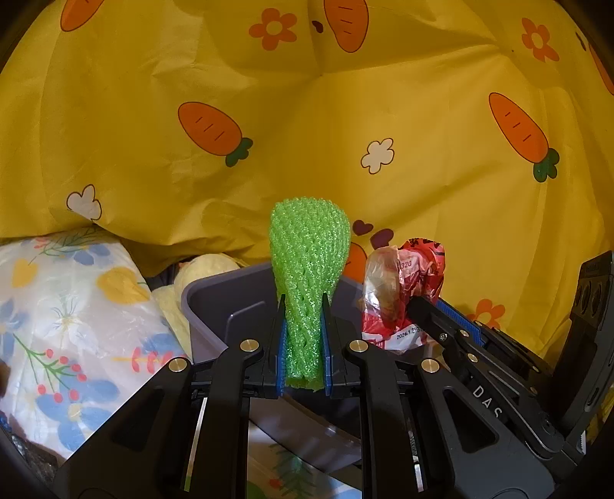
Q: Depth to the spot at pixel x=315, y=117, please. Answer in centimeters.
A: It's about 42.2 centimeters away.
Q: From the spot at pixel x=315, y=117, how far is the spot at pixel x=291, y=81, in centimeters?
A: ~9.1 centimeters
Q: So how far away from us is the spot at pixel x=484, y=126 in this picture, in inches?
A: About 10.0 inches.
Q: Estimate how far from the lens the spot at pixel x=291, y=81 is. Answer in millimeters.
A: Its depth is about 378 millimeters.
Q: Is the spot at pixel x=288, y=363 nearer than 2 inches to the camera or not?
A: No.
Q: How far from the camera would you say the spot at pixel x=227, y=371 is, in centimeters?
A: The camera is 6.4 centimeters from the spot at pixel x=227, y=371.
